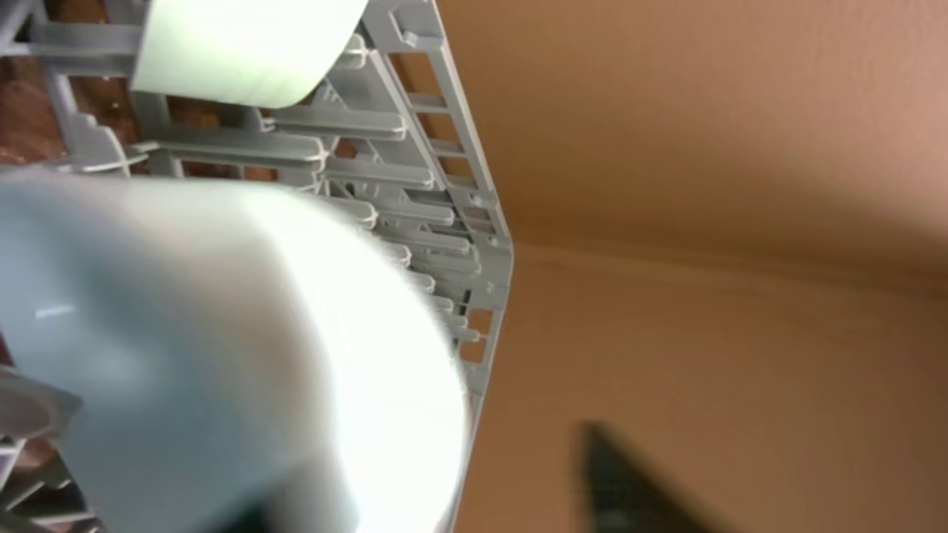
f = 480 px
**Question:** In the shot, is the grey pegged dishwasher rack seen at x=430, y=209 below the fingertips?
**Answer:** No.

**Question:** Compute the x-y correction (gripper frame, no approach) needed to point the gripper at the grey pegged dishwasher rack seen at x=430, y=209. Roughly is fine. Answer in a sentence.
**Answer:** Move 4cm to the left and 6cm down.

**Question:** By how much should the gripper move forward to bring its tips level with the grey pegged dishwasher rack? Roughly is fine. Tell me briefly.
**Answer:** Roughly 34cm.

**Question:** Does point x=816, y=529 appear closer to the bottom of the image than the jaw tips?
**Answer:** Yes.

